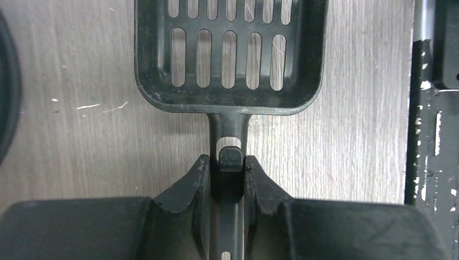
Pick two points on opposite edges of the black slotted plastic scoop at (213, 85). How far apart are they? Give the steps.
True span: about 9.8 cm
Edge pixels: (138, 85), (320, 85)
Span in pixels = 320 - 138 = 182 px
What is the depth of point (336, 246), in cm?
3.0
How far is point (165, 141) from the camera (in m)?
0.187
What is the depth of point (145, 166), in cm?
18.8
